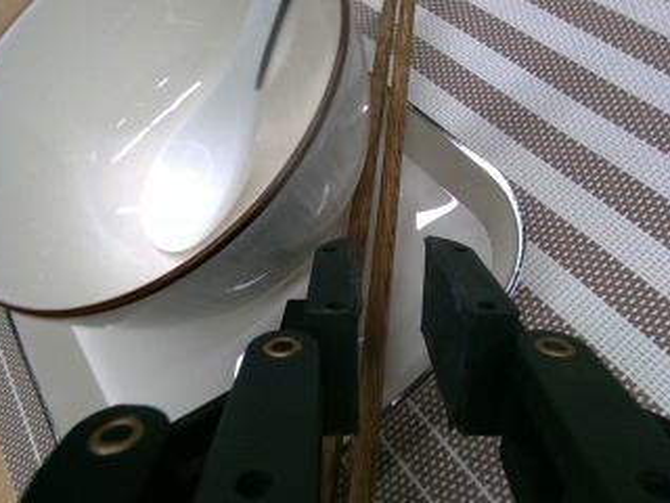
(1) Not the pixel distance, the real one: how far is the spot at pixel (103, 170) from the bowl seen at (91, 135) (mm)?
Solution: 12 millimeters
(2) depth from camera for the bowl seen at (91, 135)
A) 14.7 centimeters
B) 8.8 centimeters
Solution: A) 14.7 centimeters
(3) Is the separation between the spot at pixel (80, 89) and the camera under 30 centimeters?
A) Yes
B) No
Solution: A) Yes
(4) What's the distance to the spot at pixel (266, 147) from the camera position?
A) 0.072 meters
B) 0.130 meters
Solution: B) 0.130 meters
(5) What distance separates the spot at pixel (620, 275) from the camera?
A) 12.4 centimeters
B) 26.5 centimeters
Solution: A) 12.4 centimeters
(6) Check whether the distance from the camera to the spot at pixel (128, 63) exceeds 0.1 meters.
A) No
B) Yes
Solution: B) Yes
